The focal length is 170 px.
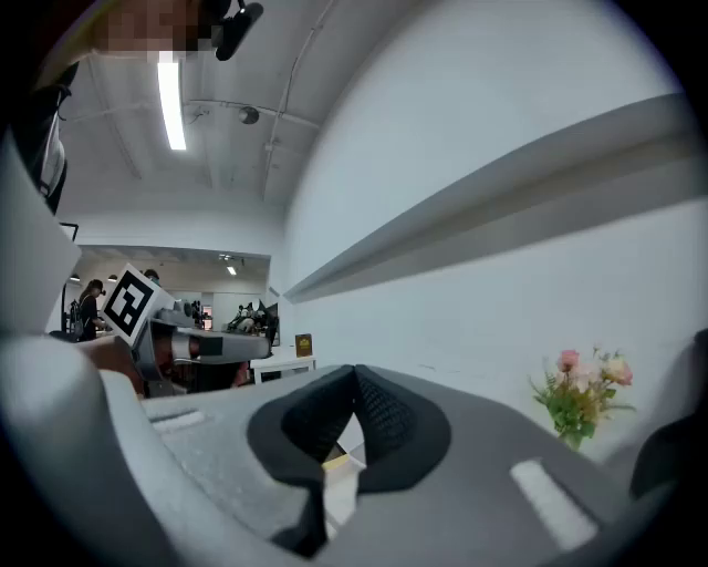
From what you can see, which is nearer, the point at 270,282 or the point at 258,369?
the point at 258,369

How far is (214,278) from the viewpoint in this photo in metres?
5.02

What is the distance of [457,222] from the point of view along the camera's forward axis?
49.8cm

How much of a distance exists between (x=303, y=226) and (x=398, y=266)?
3.799ft

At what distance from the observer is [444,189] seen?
372 mm

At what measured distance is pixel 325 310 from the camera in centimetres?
136.3

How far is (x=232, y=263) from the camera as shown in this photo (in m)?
5.26

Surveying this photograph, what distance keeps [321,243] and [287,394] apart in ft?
3.54

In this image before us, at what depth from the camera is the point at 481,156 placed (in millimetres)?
271

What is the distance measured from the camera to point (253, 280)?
5.57 m

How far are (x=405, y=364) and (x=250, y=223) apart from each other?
3.01m

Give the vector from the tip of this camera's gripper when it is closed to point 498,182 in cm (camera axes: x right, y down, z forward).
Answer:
(37.8, -31.4, 20.7)

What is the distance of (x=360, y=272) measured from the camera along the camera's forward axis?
0.98 m

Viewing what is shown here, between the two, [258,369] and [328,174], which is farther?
[258,369]

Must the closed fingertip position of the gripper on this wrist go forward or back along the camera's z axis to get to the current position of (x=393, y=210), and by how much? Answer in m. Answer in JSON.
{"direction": "forward", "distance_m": 0.417}

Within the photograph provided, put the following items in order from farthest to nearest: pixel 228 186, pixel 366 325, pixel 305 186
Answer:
pixel 228 186, pixel 305 186, pixel 366 325

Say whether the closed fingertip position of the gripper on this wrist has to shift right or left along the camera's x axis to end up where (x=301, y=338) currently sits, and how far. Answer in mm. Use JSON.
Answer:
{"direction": "left", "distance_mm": 531}

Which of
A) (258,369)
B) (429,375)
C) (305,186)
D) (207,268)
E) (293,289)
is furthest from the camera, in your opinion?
(207,268)

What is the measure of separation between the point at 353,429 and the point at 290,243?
2058mm

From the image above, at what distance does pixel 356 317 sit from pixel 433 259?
1.850ft

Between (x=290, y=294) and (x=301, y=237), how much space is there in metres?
0.97

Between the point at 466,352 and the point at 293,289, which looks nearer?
the point at 466,352

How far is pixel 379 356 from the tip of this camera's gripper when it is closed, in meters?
0.75

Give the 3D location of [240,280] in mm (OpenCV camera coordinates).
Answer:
(-4175, -86, 5412)

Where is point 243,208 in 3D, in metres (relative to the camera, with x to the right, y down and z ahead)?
(-1.932, -1.294, 2.457)

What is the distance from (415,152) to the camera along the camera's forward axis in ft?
1.41

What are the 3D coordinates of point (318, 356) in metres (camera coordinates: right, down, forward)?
(-0.346, 0.684, 1.475)
